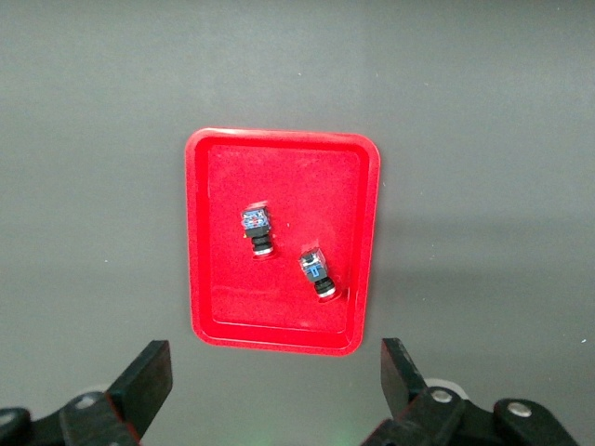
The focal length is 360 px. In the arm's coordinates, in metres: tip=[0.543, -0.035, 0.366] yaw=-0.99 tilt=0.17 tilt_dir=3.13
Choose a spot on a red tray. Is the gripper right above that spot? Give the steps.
Red tray: pixel (314, 180)
Going straight down, the gripper lands at: (317, 212)
Offset right in the image ~ -0.004 m
Offset up in the image ~ 0.045 m
Image right, in the arm's axes = (cos(yaw), sin(yaw)) = (cos(-0.99), sin(-0.99)) = (0.549, -0.836)
Image up, in the arm's axes = (-sin(yaw), cos(yaw)) = (0.836, 0.549)
Move = offset right * image right + offset up * image up = -0.004 * (0.549, -0.836) + 0.045 * (0.836, 0.549) = (0.035, 0.028) m
Target = tip + move = (0.543, -0.035) + (0.035, 0.028) = (0.578, -0.007) m
Distance to move = sqrt(0.035**2 + 0.028**2) = 0.045 m
Lined up (within 0.02 m)? 0.045 >= 0.02, so no
